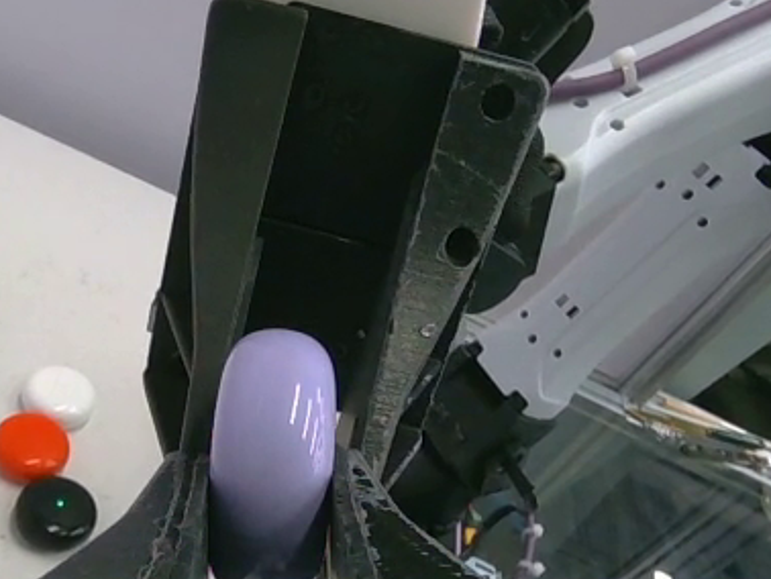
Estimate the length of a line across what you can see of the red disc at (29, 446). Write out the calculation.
True size ≈ 4.3 cm
Edge pixels: (29, 414), (29, 480)
Size in pixels = 480 − 414 = 66 px
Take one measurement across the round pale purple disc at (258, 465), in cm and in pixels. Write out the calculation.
True size ≈ 1.9 cm
Edge pixels: (210, 462), (330, 470)
Size in pixels = √((330 − 210)² + (470 − 462)²) = 120 px
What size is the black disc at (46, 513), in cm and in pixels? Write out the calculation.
True size ≈ 4.7 cm
Edge pixels: (15, 513), (96, 513)
Size in pixels = 96 − 15 = 81 px
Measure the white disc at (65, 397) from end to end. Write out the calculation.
True size ≈ 4.9 cm
Edge pixels: (26, 379), (92, 410)
Size in pixels = √((92 − 26)² + (410 − 379)²) = 73 px
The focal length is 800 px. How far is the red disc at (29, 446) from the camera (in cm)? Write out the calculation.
Depth = focal length × true size / size in pixels = 800 × 4.3 / 66 = 52.1 cm
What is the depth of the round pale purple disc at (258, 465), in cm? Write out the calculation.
Depth = focal length × true size / size in pixels = 800 × 1.9 / 120 = 12.7 cm
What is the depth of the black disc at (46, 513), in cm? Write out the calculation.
Depth = focal length × true size / size in pixels = 800 × 4.7 / 81 = 46.4 cm
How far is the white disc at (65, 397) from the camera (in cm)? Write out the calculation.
Depth = focal length × true size / size in pixels = 800 × 4.9 / 73 = 53.7 cm
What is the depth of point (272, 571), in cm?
12.9
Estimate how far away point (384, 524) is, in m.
0.104
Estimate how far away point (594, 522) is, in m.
0.718
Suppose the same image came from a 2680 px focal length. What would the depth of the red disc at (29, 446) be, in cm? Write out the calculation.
Depth = focal length × true size / size in pixels = 2680 × 4.3 / 66 = 174.6 cm
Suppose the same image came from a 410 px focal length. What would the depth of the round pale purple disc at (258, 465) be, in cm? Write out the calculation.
Depth = focal length × true size / size in pixels = 410 × 1.9 / 120 = 6.5 cm
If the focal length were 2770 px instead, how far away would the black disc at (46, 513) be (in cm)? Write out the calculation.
Depth = focal length × true size / size in pixels = 2770 × 4.7 / 81 = 160.7 cm
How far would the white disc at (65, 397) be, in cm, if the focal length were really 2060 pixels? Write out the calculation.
Depth = focal length × true size / size in pixels = 2060 × 4.9 / 73 = 138.3 cm
